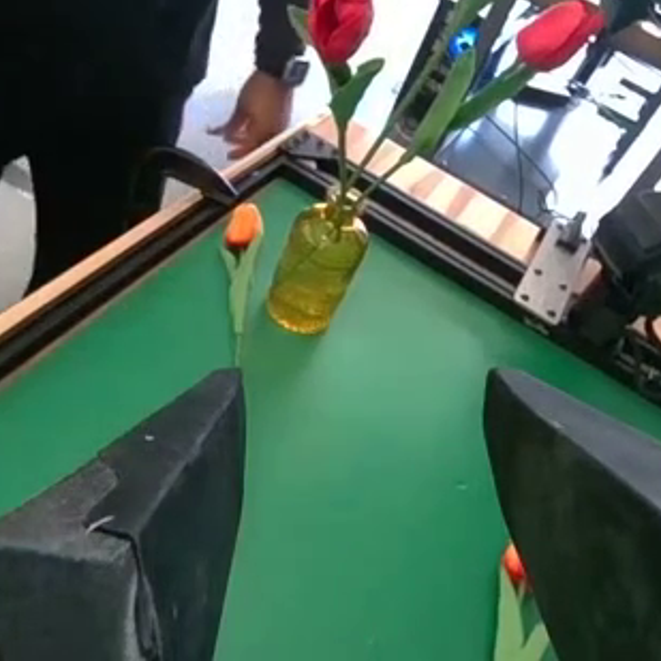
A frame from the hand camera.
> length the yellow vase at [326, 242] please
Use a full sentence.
Judging from the image, the yellow vase at [326, 242] is about 4.9 inches long.
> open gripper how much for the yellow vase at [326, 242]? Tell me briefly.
Edge to edge, the yellow vase at [326, 242] spans 2.4 inches.
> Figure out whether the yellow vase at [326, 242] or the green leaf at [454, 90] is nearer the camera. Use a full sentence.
Between the green leaf at [454, 90] and the yellow vase at [326, 242], the one that comes first in depth is the green leaf.
